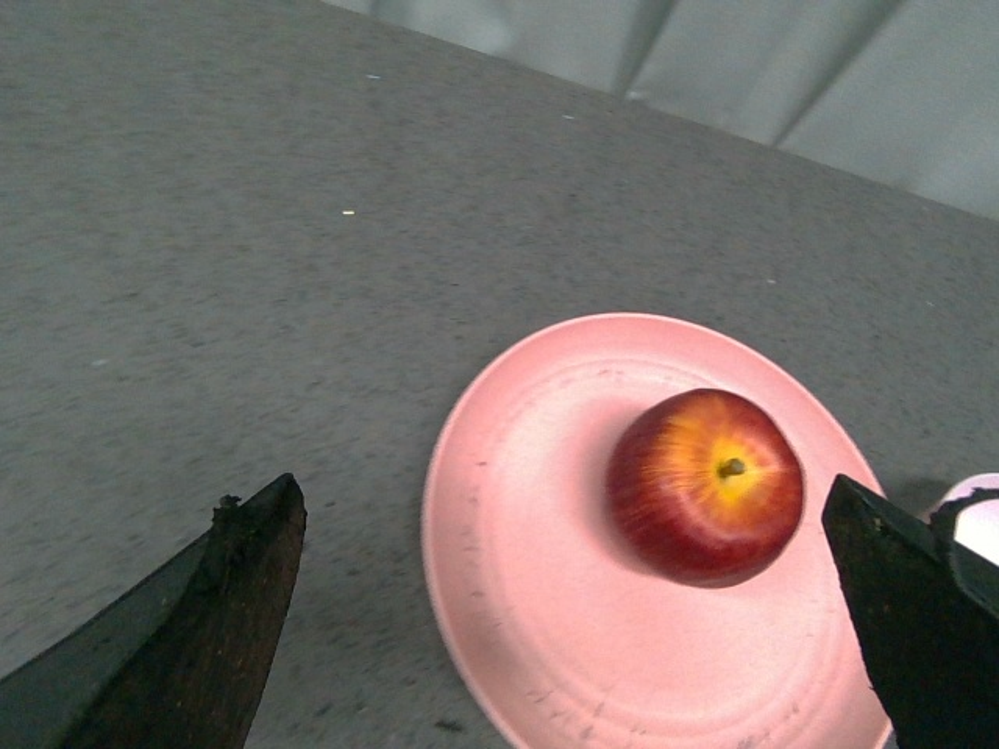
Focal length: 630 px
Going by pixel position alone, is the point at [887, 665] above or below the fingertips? below
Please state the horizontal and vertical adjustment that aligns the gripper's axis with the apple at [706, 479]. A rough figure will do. 7 centimetres right, 8 centimetres down
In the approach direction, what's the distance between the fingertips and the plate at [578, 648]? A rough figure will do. 9 centimetres
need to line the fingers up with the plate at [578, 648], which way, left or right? right
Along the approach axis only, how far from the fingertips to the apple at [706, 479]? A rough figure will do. 11 centimetres
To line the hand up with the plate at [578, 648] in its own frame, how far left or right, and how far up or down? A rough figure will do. 2 centimetres right, 16 centimetres down
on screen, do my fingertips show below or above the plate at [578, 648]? above
